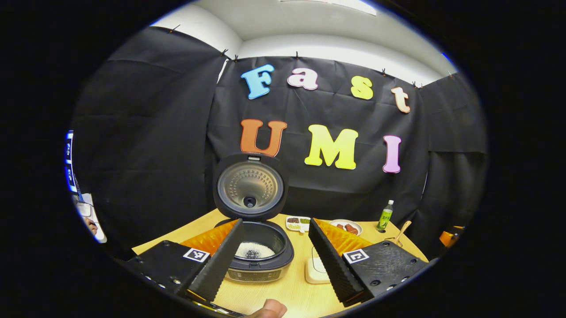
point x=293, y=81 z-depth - 87.7 centimeters
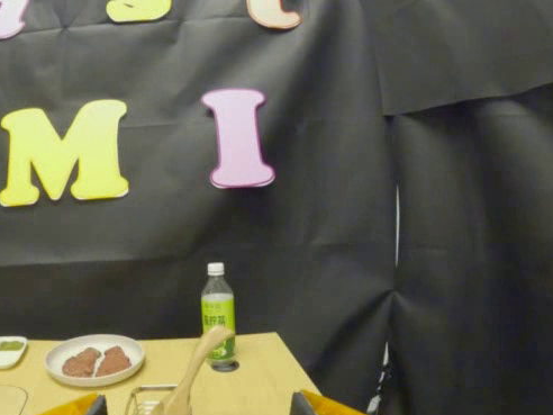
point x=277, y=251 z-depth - 93.6 centimeters
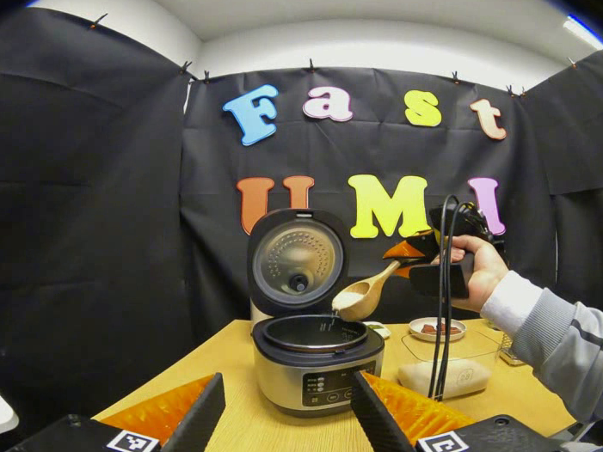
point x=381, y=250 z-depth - 107.1 centimeters
